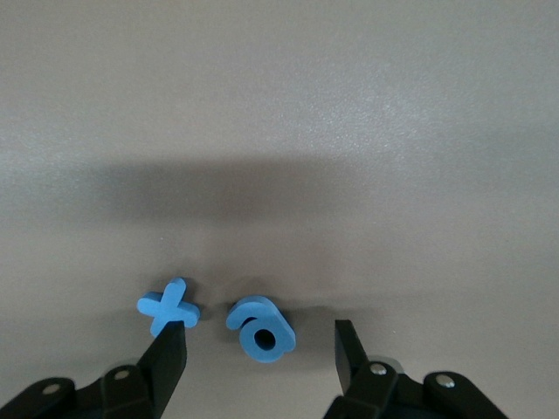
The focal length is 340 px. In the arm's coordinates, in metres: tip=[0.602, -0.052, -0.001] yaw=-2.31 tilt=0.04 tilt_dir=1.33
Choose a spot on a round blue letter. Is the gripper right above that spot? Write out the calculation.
Round blue letter: pixel (260, 328)
Where the gripper would land: (259, 333)
Gap right in the image ≈ 0.001 m
Gap up in the image ≈ 0.002 m
Image right, in the arm's axes = (cos(yaw), sin(yaw)) = (cos(-2.31), sin(-2.31)) = (-0.674, -0.739)
Image up, in the arm's axes = (-sin(yaw), cos(yaw)) = (0.739, -0.674)
Move = gap right × image right + gap up × image up = 0.001 × (-0.674, -0.739) + 0.002 × (0.739, -0.674) = (0.001, -0.002) m
New position = tip + move = (0.602, -0.052) + (0.001, -0.002) = (0.603, -0.054) m
Distance to move = √(0.001² + (-0.002)²) = 0.002 m
Lined up (within 0.02 m)? 0.002 < 0.02, so yes
